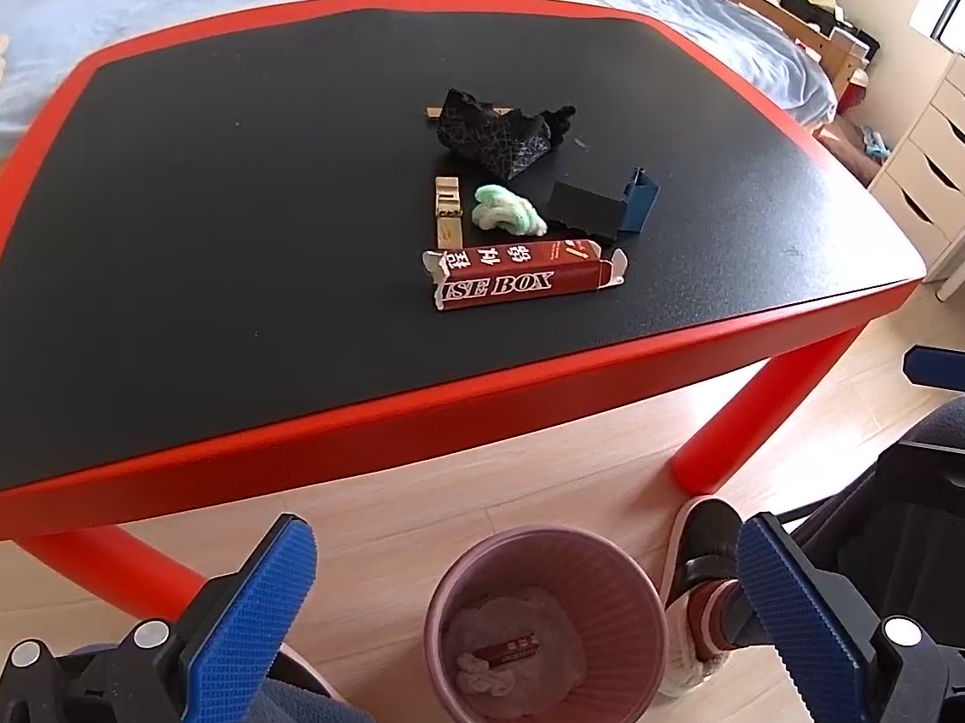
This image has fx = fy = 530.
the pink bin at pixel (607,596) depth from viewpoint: 48 cm
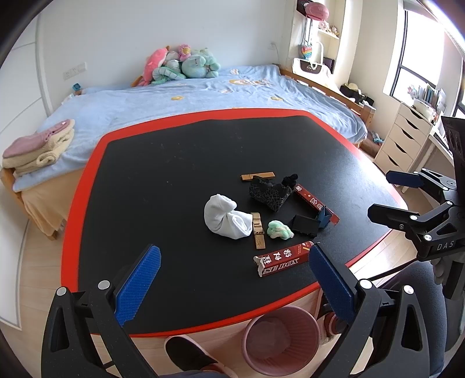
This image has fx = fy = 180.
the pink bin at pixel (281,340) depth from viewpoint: 45 cm
